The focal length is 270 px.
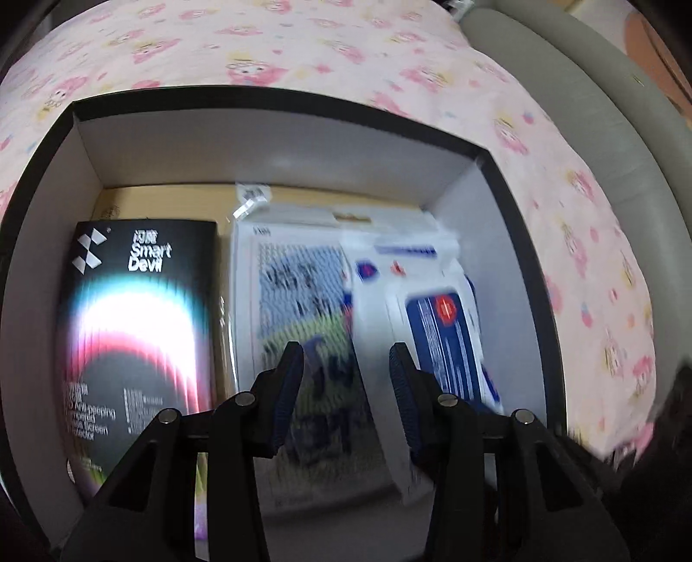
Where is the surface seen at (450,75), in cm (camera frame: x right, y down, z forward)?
(21.2, -41.1, 37.7)

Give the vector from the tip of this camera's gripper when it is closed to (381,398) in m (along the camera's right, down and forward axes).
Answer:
(0.025, 0.040, 0.028)

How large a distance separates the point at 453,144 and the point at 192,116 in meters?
0.20

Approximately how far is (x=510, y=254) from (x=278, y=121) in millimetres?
193

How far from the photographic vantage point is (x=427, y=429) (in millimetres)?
76

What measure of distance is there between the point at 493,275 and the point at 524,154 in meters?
0.33

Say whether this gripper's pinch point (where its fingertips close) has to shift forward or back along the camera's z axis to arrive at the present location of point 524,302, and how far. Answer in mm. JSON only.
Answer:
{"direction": "forward", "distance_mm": 31}

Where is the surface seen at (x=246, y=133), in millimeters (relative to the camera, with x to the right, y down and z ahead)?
(-67, -102, 154)

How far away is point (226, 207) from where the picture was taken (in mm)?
178

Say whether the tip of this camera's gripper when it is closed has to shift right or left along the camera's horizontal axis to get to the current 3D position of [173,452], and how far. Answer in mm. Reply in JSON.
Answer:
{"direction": "left", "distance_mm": 52}

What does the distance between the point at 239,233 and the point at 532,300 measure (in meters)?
0.21

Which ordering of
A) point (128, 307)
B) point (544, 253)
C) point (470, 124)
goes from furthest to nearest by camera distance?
point (470, 124)
point (544, 253)
point (128, 307)

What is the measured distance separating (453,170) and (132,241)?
0.26 m

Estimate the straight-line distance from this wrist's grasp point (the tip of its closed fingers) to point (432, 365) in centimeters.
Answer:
7.5

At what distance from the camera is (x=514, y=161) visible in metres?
0.33

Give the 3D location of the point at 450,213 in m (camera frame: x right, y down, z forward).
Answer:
(0.103, -0.066, 0.236)

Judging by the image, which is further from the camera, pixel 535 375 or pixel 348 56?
pixel 348 56

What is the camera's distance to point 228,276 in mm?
160

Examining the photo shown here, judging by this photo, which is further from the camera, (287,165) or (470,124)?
(470,124)

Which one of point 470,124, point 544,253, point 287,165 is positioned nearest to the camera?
point 287,165

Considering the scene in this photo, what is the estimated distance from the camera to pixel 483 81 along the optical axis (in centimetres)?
37.4

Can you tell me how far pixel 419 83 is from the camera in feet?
1.21

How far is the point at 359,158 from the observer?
0.19 m

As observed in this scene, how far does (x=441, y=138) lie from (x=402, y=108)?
20.3cm

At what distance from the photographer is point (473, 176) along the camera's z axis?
0.671ft

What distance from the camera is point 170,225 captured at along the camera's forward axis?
0.463 ft
